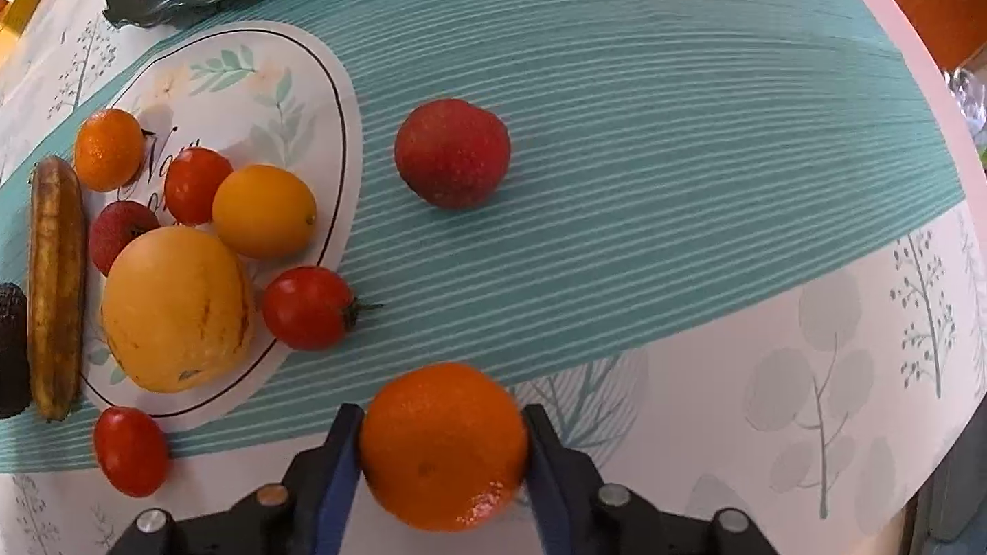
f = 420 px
Prompt: Approaching the orange at (441,435) to sweep it over to the yellow fruit at (178,317): come at it from the left or right, in camera terms?
Response: right

Prompt: If a tool sweeps the yellow fruit at (178,317) rightward in the camera image, does the yellow fruit at (178,317) get closer to the orange at (441,435)?
Response: yes

Prompt: Turn the image a quarter turn anticlockwise: which of the red fruit at (452,150) or the yellow fruit at (178,317) is then nearer the right-hand edge?
Response: the yellow fruit

